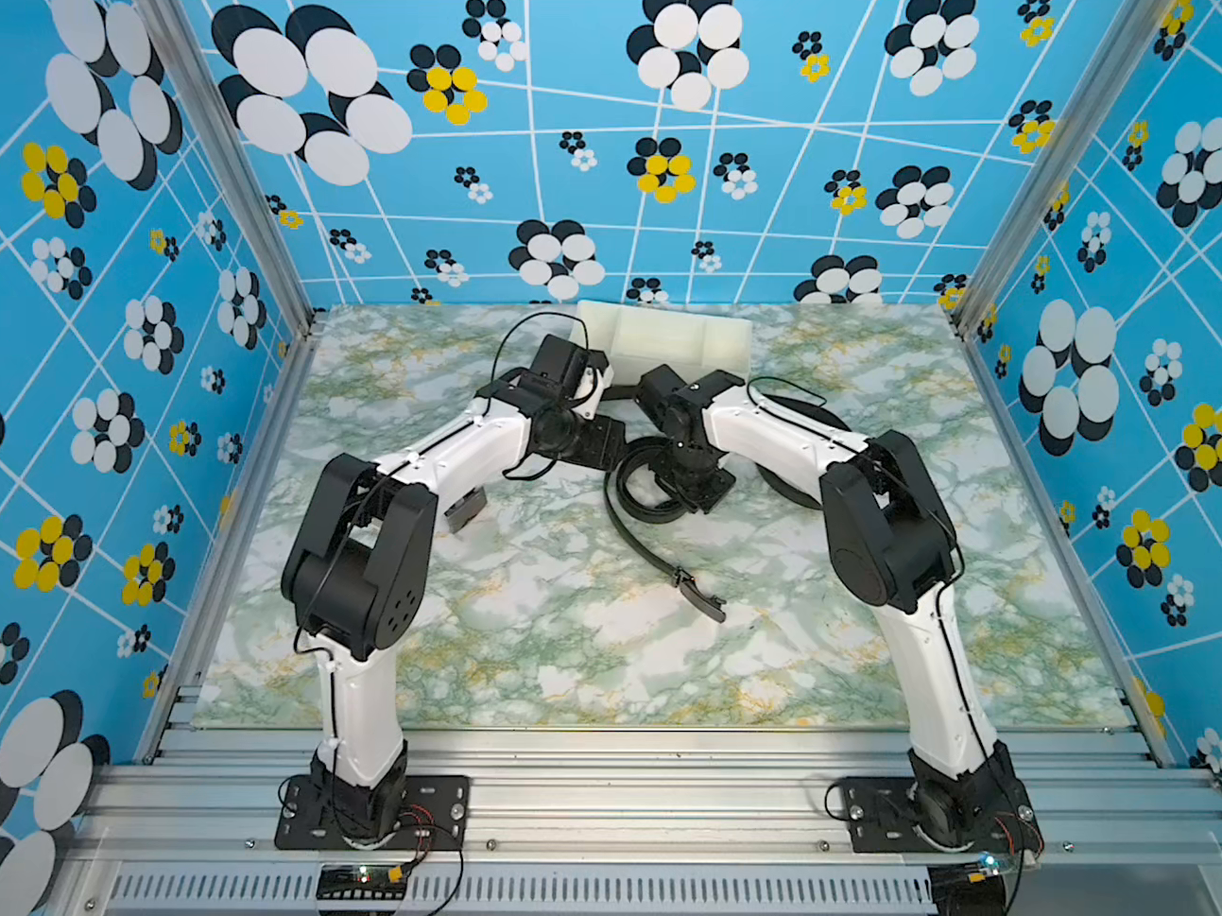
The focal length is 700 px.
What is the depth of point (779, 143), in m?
1.013
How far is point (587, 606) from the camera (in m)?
0.902
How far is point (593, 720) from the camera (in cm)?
81.6
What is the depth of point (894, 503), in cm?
62.7
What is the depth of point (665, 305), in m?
1.253
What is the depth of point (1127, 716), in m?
0.823
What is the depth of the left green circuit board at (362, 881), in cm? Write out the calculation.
True span: about 9.4 cm
Opposite edges: (318, 881), (405, 881)
Span in the image = 405 - 318 = 87 px
Depth = focal length * true span / span in the image = 700 * 9.4 / 87 = 75.6 cm
